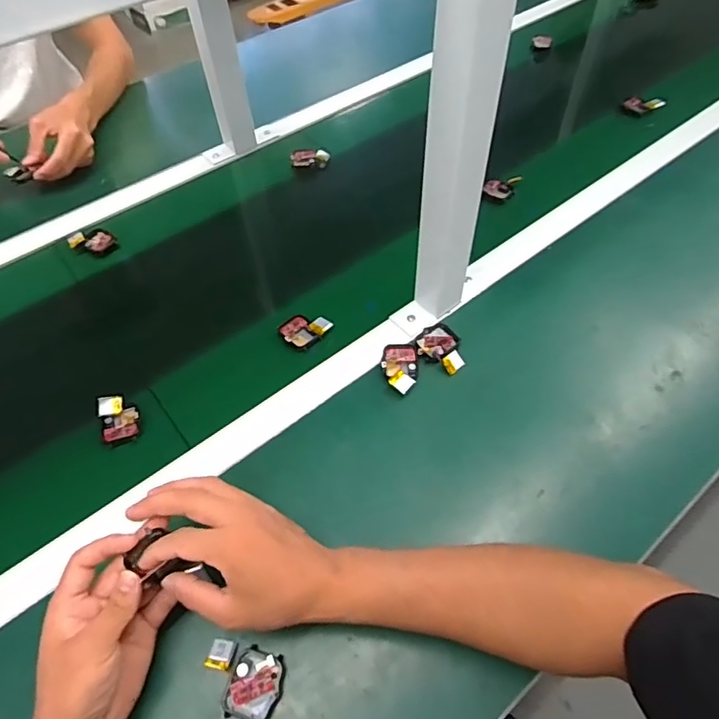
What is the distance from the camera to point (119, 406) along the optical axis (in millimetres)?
523

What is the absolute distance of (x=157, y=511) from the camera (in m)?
0.37

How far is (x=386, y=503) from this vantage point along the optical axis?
0.47 meters

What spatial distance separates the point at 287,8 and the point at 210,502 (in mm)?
2505

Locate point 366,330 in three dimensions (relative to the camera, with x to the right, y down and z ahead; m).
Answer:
(0.008, -0.033, 0.593)

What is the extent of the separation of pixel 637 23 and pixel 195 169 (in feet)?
3.87

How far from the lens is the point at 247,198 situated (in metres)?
0.87

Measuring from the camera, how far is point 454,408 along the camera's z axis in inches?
20.36

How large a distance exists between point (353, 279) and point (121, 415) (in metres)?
0.28

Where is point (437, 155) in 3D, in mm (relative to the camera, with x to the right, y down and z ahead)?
(67, -176, 446)

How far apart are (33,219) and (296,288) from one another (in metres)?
0.44

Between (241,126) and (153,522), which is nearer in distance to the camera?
(153,522)

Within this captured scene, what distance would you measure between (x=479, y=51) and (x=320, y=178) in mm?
534

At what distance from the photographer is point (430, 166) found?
1.512ft

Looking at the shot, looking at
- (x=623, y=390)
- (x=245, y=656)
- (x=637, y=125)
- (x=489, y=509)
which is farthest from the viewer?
(x=637, y=125)

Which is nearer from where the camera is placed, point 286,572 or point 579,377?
point 286,572

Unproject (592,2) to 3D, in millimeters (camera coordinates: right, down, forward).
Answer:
(505, -774, 1125)

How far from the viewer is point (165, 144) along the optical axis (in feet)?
3.10

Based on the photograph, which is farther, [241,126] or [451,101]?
[241,126]

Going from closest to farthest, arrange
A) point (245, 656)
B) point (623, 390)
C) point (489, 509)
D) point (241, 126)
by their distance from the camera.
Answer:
1. point (245, 656)
2. point (489, 509)
3. point (623, 390)
4. point (241, 126)

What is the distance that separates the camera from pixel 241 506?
14.82 inches

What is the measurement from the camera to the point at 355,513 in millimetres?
461

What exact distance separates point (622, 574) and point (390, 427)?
22.7 cm
